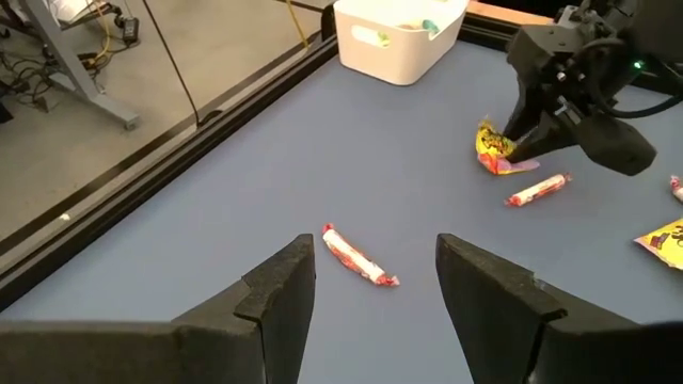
Input: Would you say the yellow packet at (x=494, y=145) is left or right of the gripper?
Output: right
Input: In the approach direction, what's the distance between the fingertips and the yellow packet at (x=494, y=145)?
Output: 27.3 centimeters
